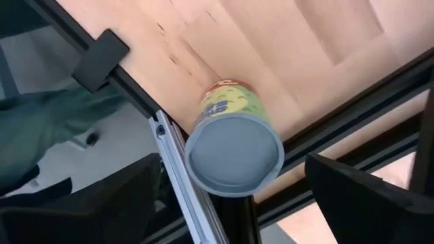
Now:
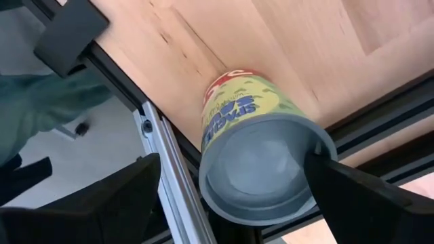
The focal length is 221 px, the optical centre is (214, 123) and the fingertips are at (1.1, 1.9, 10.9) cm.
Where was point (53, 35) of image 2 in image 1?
[88, 62]
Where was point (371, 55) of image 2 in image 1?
[337, 65]
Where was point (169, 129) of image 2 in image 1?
[177, 131]
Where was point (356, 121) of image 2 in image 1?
[332, 118]
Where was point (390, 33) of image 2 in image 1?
[350, 48]
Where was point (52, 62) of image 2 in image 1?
[84, 81]
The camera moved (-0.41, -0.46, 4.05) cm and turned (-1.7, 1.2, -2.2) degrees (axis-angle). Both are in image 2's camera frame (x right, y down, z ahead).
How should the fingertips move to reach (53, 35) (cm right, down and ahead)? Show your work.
Match in image 1: (88, 62)
Lens distortion: small
With the camera's turn undone = (88, 62) rotated by (1.7, -1.2, 2.2) degrees = (83, 49)
Shift in x = 83 - 53 = 30 px
Pixels from centre = 83 - 214 = -131 px
Depth = (focal length * move right - pixels from centre * move ahead) / shift = (221 * (-0.41) - (-131) * 4.05) / 30 = (-90.61 - (-530.55)) / 30 = 439.94 / 30 = 14.7 cm
Right of the camera ~ -10.9 cm
Down from the camera ~ -5.9 cm
Offset = (right, down, depth) - fingertips = (-10.9, -5.9, 14.7) - (1.1, 1.9, 10.9) = (-12.0, -7.8, 3.8) cm
If I closed now, would that point be between the fingertips? no
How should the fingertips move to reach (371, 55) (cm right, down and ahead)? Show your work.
Match in image 1: (337, 65)
Lens distortion: small
With the camera's turn undone = (337, 65) rotated by (1.7, -1.2, 2.2) degrees = (334, 63)
Shift in x = 334 - 371 = -37 px
Pixels from centre = 334 - 214 = 120 px
Depth = (focal length * move right - pixels from centre * move ahead) / shift = (221 * (-0.41) - 120 * 4.05) / (-37) = (-90.61 - 486) / (-37) = -576.61 / (-37) = 15.6 cm
Right of the camera ~ 11.2 cm
Down from the camera ~ -4.9 cm
Offset = (right, down, depth) - fingertips = (11.2, -4.9, 15.6) - (1.1, 1.9, 10.9) = (10.1, -6.8, 4.7) cm
If I closed now, would that point be between the fingertips? no
